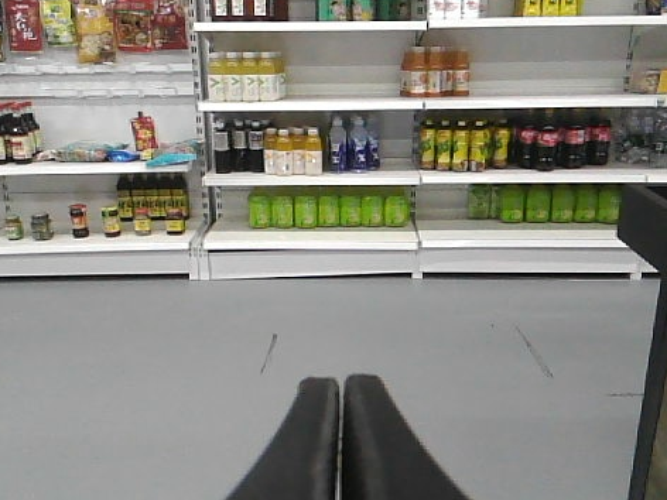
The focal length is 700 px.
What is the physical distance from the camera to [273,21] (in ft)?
8.641

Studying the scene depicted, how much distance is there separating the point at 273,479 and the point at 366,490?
12 millimetres

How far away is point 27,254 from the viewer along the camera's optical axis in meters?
2.779

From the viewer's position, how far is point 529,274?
282.6 cm

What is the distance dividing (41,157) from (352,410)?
3.021 meters

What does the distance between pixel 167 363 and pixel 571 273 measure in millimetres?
1631

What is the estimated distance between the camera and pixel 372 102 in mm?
2696

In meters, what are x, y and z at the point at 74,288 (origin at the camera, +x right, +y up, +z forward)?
(-1.010, -0.152, 2.737)

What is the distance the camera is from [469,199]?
3.004m

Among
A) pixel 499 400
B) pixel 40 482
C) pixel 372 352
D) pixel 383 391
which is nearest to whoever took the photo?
pixel 383 391

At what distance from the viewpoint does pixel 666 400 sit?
1.175 m

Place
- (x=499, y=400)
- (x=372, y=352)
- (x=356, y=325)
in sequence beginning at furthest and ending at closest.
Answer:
(x=356, y=325)
(x=372, y=352)
(x=499, y=400)

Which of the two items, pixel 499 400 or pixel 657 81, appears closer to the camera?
pixel 499 400

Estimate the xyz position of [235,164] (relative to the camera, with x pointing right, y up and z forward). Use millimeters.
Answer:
(-402, 348, 2848)

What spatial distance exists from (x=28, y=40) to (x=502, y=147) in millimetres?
1960

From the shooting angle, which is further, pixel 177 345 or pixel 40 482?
pixel 177 345

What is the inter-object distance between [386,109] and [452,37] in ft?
1.280

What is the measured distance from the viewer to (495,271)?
111.19 inches

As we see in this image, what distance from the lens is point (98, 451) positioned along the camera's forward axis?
1703mm

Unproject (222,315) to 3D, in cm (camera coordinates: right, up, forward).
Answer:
(-39.4, -23.4, 247.3)

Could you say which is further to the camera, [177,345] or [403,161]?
[403,161]

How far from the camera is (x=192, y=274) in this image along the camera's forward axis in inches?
110.28

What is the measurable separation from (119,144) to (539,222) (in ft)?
5.987
